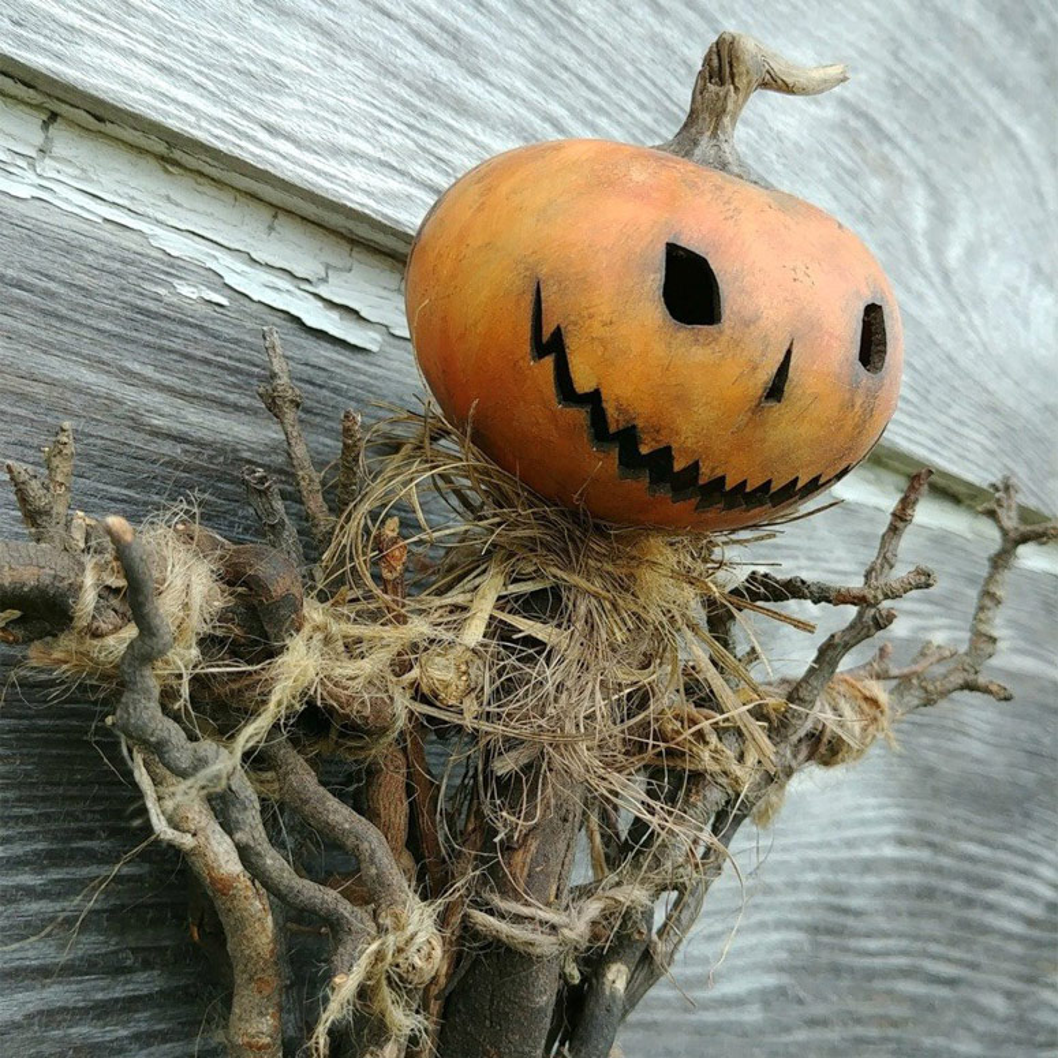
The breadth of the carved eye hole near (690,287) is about 0.014 m.
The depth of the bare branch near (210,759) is 0.346 m.
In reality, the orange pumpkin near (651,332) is 0.119 m wide.
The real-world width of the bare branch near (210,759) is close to 0.011 m.
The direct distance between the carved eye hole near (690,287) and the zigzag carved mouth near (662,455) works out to 0.053 m.
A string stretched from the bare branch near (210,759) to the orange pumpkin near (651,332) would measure 0.137 m.
